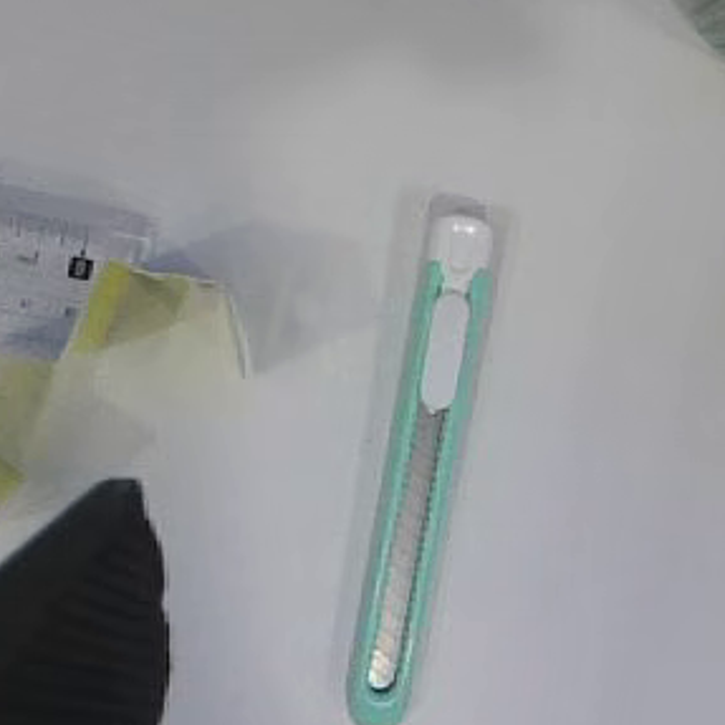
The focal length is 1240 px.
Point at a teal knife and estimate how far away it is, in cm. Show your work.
Pixel: (420, 476)
Edge pixels: (384, 462), (455, 476)
Span in pixels = √((455 - 384)² + (476 - 462)²) = 72 px
True span ≈ 1.8 cm
Depth = focal length × true span / span in pixels = 1240 × 1.8 / 72 = 31.0 cm
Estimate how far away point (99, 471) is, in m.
0.30
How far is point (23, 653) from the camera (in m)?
0.09
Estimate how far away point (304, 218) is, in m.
0.31
